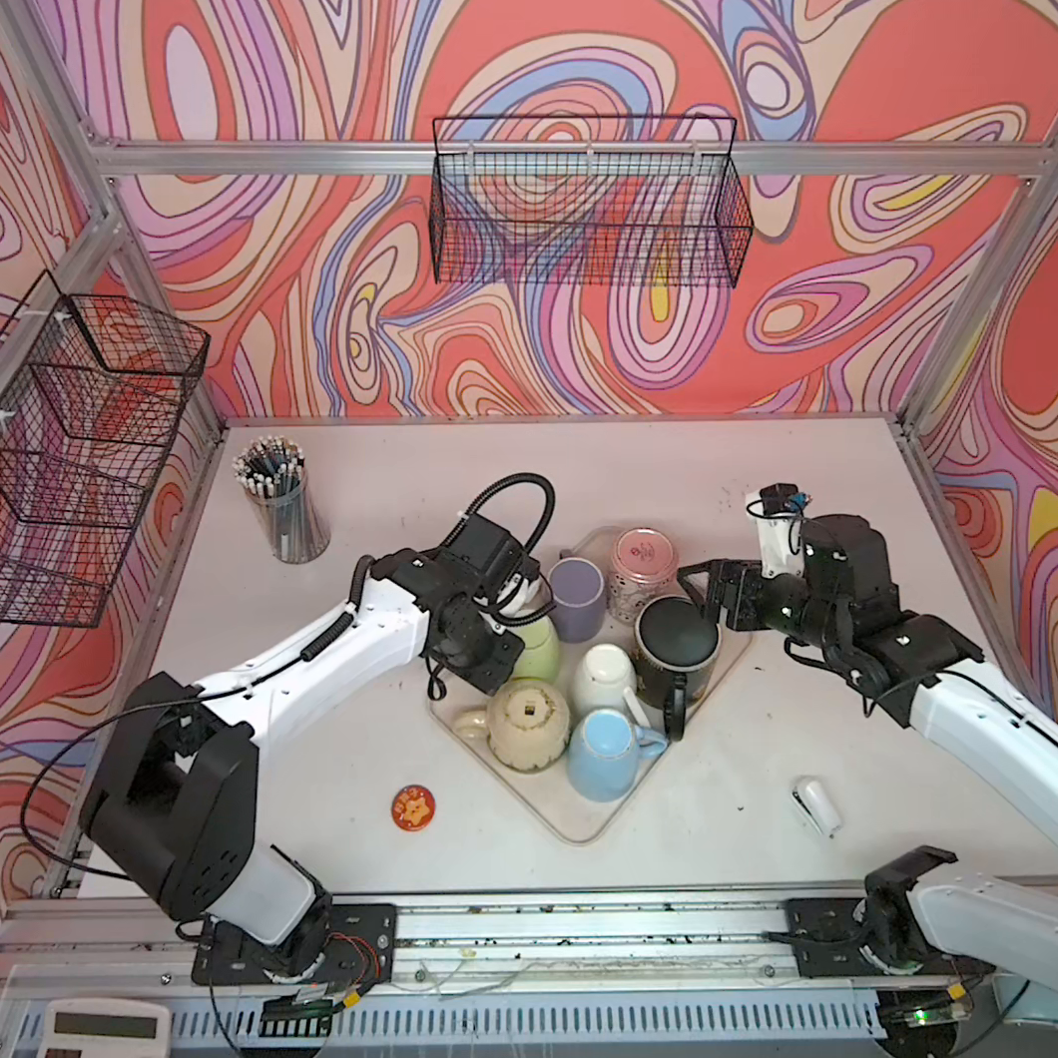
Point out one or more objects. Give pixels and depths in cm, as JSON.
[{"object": "cream round mug", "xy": [530, 724], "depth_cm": 81.1}, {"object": "black mug", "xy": [674, 659], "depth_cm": 82.6}, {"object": "metal pen holder cup", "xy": [294, 528], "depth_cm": 100.8}, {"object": "small white object", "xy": [808, 793], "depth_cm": 81.8}, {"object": "white device with display", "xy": [70, 1027], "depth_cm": 68.5}, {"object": "pink patterned mug", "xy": [642, 560], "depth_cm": 91.9}]
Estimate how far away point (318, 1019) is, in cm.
73.2
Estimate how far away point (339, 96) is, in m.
0.879
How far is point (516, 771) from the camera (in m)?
0.836
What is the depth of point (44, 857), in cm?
44.7
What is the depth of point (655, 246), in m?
1.035
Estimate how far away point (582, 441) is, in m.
1.256
